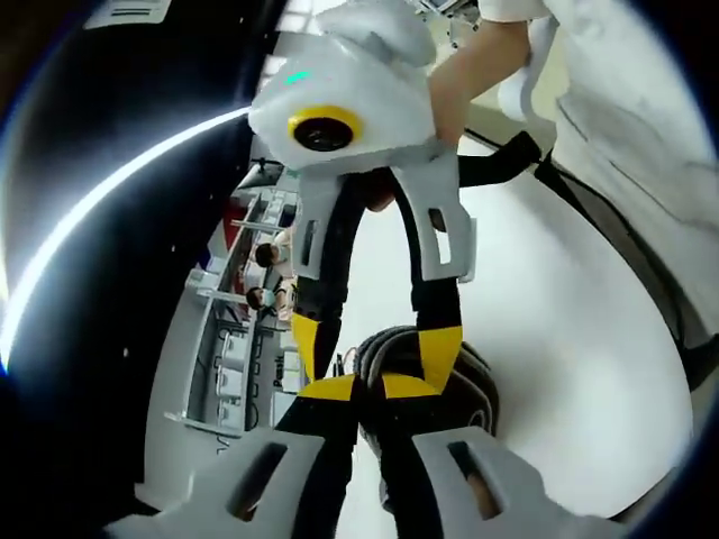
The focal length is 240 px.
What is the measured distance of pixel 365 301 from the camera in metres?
0.532

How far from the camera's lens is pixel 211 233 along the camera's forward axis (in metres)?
3.725

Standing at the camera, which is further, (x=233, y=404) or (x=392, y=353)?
(x=233, y=404)

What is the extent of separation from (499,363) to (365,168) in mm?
190

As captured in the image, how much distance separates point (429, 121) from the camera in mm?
73

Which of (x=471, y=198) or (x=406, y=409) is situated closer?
(x=406, y=409)

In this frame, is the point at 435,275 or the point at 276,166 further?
the point at 276,166

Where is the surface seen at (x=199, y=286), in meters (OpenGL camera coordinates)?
(-2.045, -0.215, -2.435)

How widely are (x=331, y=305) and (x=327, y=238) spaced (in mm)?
39

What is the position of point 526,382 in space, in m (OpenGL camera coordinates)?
(0.129, -0.090, -0.142)

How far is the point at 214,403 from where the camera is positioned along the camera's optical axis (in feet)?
6.205

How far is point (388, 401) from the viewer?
0.259ft

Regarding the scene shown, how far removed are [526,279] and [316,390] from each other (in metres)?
0.178

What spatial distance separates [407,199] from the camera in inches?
4.35

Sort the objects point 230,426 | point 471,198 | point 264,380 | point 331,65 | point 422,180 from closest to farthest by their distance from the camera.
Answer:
point 331,65 → point 422,180 → point 471,198 → point 230,426 → point 264,380

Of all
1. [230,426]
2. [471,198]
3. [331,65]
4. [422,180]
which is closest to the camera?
[331,65]

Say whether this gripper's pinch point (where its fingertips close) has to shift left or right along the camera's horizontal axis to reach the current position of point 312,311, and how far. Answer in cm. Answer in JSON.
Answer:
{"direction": "left", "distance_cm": 2.8}

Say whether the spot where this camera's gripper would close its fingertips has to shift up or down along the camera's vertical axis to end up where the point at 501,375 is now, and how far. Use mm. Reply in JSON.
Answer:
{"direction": "down", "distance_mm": 43}

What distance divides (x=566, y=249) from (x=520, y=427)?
0.145 m

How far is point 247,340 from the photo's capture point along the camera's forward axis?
7.146 feet

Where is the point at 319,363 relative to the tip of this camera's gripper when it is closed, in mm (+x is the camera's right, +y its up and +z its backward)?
(-24, -6, -9)

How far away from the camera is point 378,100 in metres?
0.064

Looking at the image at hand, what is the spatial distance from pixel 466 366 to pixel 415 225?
0.341 ft

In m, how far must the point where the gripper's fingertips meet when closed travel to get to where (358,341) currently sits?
0.425

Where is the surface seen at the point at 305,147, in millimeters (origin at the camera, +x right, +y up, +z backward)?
(-24, 49, -84)

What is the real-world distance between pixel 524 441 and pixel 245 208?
509.9 cm

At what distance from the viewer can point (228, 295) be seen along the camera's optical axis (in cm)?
242.9
